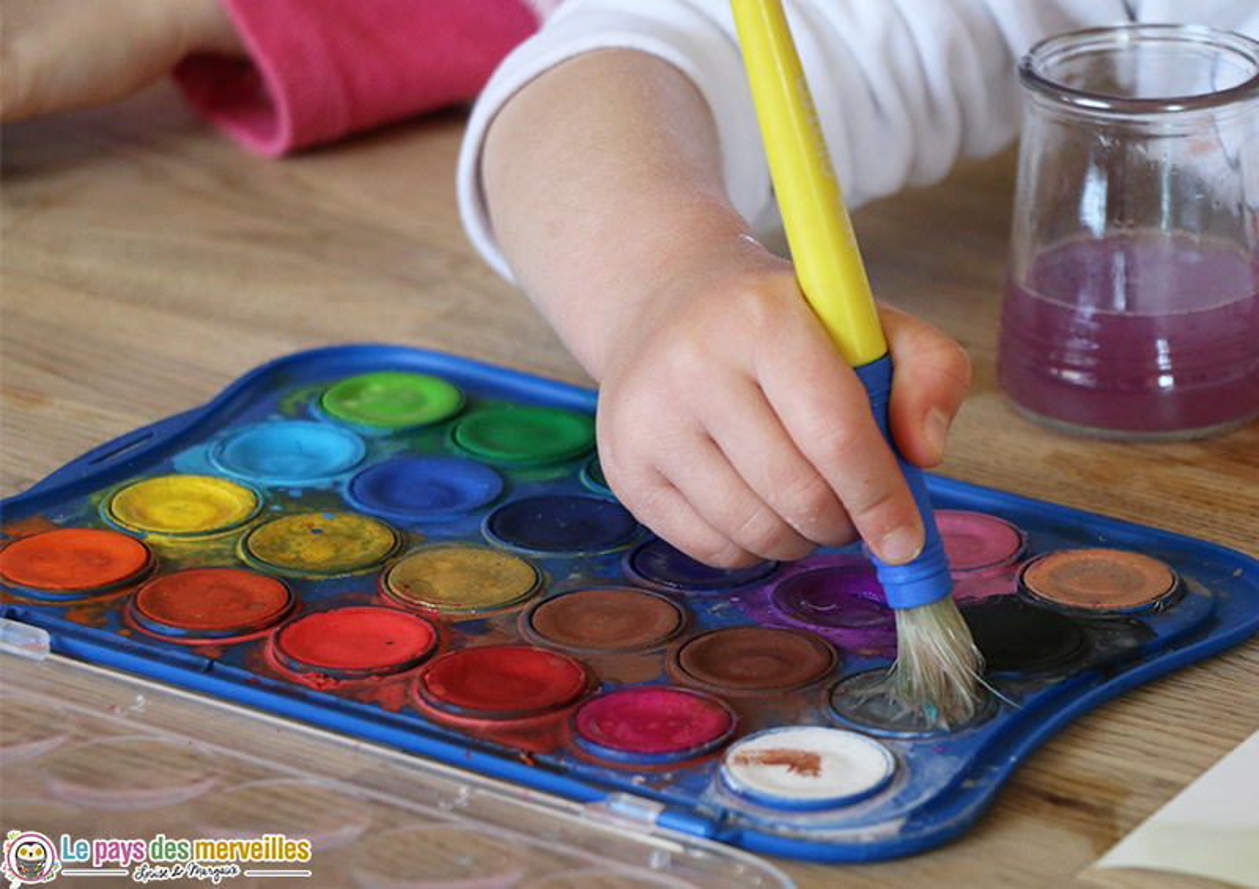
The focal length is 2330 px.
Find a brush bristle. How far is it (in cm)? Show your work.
Position in the image: (935, 664)
Edges: (926, 604), (948, 727)
Size in the image = √((948 - 926)² + (727 - 604)²) = 125 px
Real size ≈ 2.2 cm
Depth = focal length · real size / size in the image = 2330 · 2.2 / 125 = 41.0 cm
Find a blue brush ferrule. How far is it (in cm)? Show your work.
Position in the image: (934, 557)
Edges: (877, 359), (924, 604)
Size in the image = √((924 - 877)² + (604 - 359)²) = 249 px
Real size ≈ 4.3 cm
Depth = focal length · real size / size in the image = 2330 · 4.3 / 249 = 40.2 cm
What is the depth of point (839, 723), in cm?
40.4
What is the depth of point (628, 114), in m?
0.524
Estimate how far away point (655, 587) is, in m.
0.451
